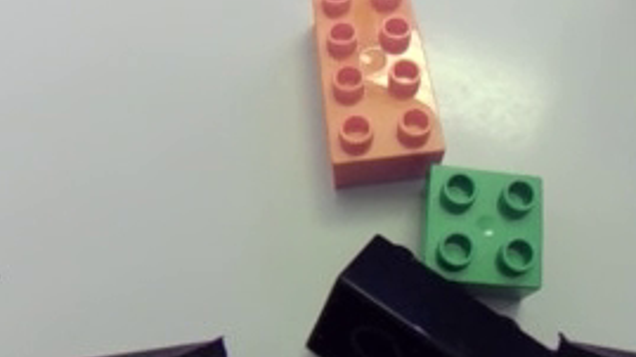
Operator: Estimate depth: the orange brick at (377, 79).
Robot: ~15.3 cm
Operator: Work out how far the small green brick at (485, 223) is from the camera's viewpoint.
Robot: ~13.3 cm
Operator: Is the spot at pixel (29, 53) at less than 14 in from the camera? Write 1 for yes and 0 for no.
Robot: 1
